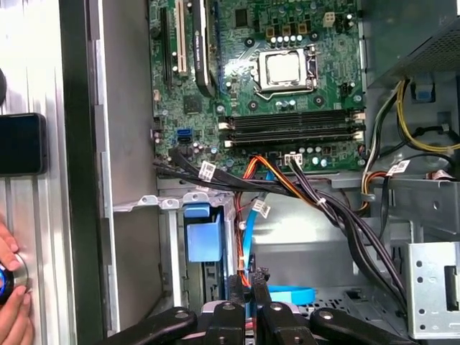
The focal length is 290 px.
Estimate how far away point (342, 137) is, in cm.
31.4
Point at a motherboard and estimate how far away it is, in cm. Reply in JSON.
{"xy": [256, 77], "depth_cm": 33.2}
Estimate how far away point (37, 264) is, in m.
0.377
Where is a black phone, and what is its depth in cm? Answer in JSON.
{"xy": [23, 131], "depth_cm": 36.3}
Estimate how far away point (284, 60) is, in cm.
32.6
